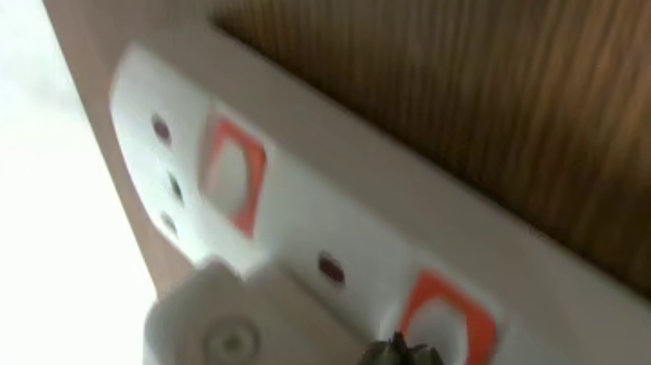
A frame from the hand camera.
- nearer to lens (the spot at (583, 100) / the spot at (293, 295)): the spot at (583, 100)
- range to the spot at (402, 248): 9.5 centimetres
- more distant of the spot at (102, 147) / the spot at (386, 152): the spot at (102, 147)
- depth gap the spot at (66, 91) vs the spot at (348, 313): 16.0 centimetres
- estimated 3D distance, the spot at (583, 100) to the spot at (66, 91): 24.2 centimetres
